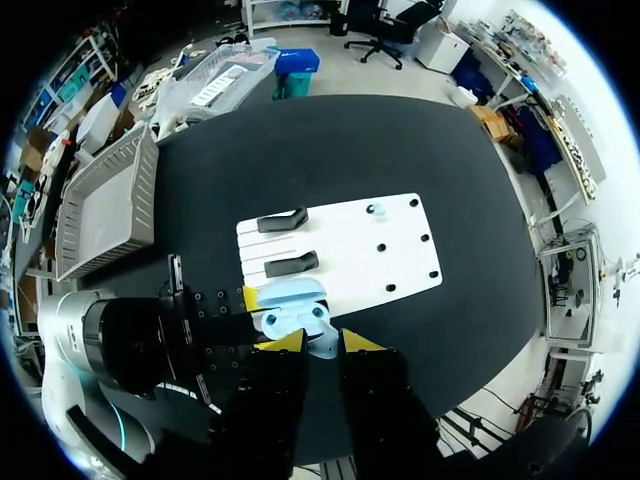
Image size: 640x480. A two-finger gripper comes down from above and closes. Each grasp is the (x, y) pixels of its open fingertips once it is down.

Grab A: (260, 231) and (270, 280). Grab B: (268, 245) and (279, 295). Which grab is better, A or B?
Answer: B

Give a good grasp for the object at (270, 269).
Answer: [[288, 251], [294, 282]]

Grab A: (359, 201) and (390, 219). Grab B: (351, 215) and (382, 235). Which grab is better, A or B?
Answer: A

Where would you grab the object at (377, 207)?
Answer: [[361, 213], [387, 211]]

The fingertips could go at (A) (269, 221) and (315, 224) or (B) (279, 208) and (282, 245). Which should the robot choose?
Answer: B

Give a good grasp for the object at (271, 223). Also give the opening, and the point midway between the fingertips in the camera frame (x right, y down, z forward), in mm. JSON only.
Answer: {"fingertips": [[281, 212], [284, 239]], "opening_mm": 41, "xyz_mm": [-57, -35, 287]}

